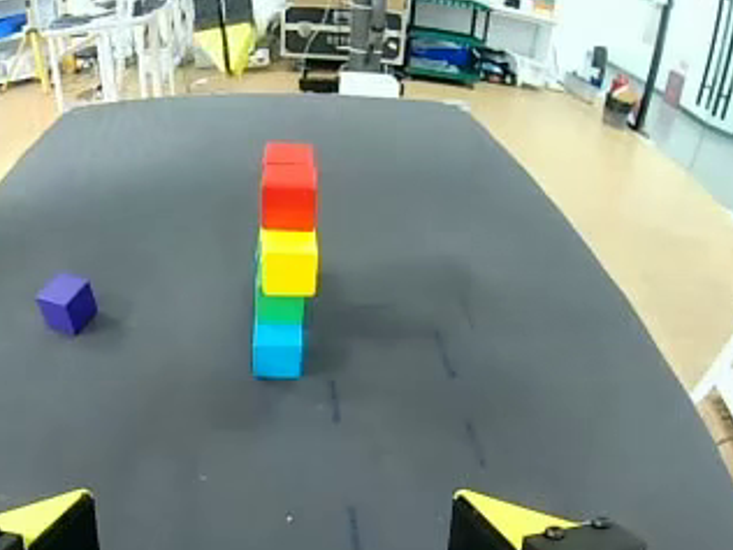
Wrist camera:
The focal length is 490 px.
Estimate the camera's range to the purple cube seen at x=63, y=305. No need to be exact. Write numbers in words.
two hundred eighty-eight millimetres
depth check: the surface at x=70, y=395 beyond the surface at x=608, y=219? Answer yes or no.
no
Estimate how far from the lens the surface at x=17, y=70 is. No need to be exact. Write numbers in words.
three thousand four hundred forty-three millimetres
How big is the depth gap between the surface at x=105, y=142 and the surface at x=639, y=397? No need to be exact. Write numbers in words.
two hundred forty-six millimetres
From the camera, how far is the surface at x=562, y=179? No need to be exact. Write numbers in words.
two thousand seven hundred thirteen millimetres
